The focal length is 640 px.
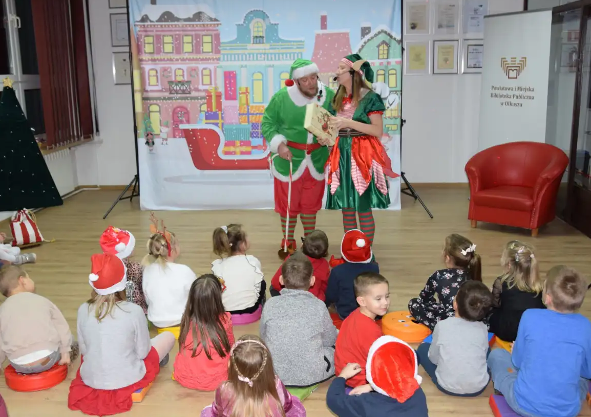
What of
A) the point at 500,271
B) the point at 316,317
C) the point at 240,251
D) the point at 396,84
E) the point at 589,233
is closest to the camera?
the point at 316,317

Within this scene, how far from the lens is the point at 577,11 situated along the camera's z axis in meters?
5.83

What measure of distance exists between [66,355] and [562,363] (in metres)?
2.31

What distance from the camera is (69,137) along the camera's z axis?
749 cm

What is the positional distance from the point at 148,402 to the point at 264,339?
636 mm

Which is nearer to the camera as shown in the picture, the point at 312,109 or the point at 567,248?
the point at 312,109

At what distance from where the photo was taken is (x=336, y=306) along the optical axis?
3.71m

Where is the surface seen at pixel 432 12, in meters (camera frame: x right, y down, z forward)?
(1.61, -2.30, 7.56)

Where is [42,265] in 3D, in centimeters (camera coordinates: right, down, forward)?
(-206, 47, 515)

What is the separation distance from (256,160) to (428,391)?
4348 millimetres

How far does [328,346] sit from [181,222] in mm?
3686

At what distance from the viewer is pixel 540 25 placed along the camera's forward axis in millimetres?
6144

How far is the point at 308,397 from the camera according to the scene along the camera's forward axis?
300 centimetres

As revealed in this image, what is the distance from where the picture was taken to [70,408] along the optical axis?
9.65ft

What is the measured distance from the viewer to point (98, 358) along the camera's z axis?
285 cm

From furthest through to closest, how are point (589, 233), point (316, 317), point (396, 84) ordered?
point (396, 84)
point (589, 233)
point (316, 317)

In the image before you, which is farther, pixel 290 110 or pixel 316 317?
pixel 290 110

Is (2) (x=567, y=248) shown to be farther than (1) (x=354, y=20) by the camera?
No

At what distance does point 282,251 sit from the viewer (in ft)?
16.9

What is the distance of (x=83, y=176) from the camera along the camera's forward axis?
822 cm

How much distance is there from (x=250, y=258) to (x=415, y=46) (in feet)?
15.9

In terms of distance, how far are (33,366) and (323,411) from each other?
1439mm

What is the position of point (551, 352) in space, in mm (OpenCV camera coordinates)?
(1030, 581, 2577)
